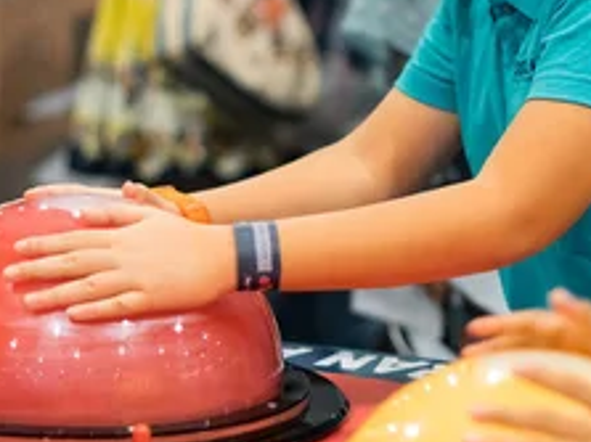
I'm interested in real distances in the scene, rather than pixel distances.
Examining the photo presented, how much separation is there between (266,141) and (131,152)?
28 cm

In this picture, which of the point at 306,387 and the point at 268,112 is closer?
the point at 306,387

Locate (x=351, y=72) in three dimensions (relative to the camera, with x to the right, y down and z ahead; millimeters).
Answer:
(117, -314, 4128)

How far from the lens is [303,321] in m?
3.83

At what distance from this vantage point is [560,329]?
1.25m

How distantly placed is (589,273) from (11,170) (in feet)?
11.9

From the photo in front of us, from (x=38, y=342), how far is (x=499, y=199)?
0.39m

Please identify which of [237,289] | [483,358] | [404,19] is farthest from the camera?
[404,19]

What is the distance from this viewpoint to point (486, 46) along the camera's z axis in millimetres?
1840

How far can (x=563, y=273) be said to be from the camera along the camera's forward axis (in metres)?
1.80

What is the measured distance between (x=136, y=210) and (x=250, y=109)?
2.21 metres

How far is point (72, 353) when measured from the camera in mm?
1587

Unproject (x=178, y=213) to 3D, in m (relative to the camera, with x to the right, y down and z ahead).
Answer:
(-0.10, -0.01, 1.73)

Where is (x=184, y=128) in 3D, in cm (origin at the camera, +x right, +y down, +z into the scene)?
(-22, -18, 389)

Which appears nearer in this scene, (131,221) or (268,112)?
(131,221)

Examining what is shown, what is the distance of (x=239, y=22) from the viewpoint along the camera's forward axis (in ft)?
12.4

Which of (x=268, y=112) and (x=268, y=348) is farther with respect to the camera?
(x=268, y=112)

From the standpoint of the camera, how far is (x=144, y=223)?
63.2 inches

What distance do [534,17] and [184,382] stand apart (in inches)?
18.0

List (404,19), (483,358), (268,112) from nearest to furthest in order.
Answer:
(483,358), (404,19), (268,112)

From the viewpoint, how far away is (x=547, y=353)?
4.05 ft

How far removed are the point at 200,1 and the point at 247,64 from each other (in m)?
0.15

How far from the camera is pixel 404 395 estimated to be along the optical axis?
1.32 metres
